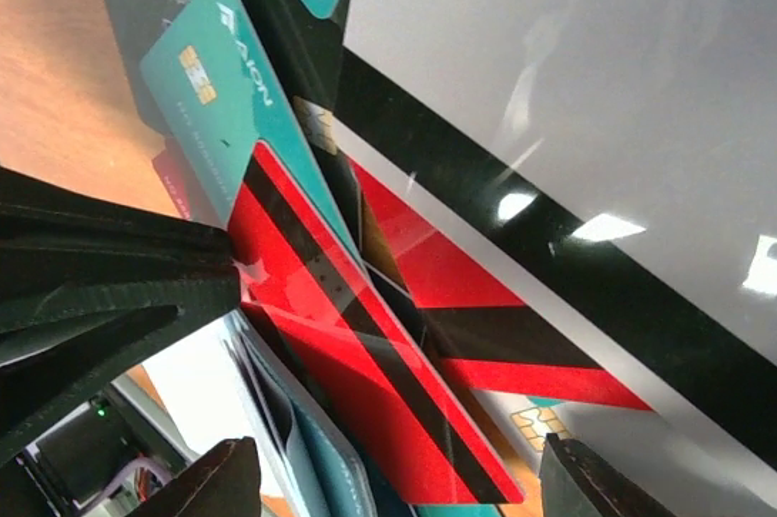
Is it wrong to say the teal card seen at (208, 73) isn't to the left of the thin credit card seen at (387, 390)? Answer: Yes.
If I drag the teal card seen at (208, 73) straight toward the thin credit card seen at (387, 390), which way does it move in the image, left or right? Answer: Right.
